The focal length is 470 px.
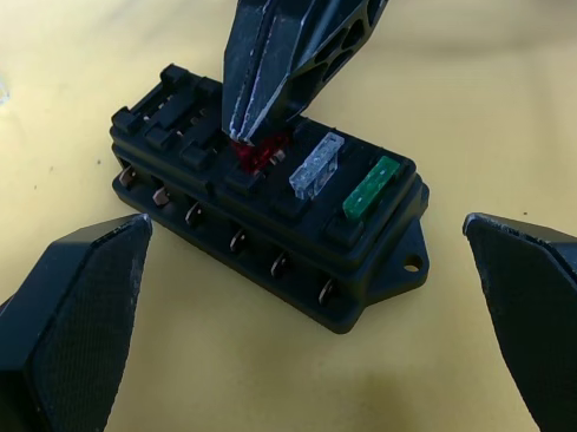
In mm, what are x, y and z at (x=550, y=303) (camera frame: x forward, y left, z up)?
(77, -41, -14)

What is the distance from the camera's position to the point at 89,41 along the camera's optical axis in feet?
0.706

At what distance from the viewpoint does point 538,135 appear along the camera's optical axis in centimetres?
16.4

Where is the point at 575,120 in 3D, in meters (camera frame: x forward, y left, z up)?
(0.167, -0.101, 0.034)

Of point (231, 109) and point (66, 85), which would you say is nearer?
point (231, 109)

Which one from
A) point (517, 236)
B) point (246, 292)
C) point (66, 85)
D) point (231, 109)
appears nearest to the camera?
point (517, 236)

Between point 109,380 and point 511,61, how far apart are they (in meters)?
0.182

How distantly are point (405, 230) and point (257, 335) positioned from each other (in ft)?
0.169

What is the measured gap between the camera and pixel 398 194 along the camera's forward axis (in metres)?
0.120

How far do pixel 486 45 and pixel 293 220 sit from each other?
0.423 feet

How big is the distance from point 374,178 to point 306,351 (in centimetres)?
5.1

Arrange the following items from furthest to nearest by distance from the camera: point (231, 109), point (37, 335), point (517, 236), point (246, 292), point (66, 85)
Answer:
point (66, 85)
point (246, 292)
point (231, 109)
point (517, 236)
point (37, 335)

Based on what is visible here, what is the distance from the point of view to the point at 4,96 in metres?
0.198

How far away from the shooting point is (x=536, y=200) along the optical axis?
14.9 centimetres

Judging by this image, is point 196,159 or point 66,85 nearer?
point 196,159

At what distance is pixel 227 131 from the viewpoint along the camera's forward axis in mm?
116

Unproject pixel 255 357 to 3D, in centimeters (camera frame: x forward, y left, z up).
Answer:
(13.0, 0.9, -3.9)

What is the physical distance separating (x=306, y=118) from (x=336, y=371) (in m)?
0.070

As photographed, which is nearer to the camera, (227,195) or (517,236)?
(517,236)

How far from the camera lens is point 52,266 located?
0.228 ft

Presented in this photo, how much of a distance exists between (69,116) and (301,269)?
125 mm

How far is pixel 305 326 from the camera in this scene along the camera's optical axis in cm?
13.5

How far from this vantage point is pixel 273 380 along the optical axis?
0.126 metres
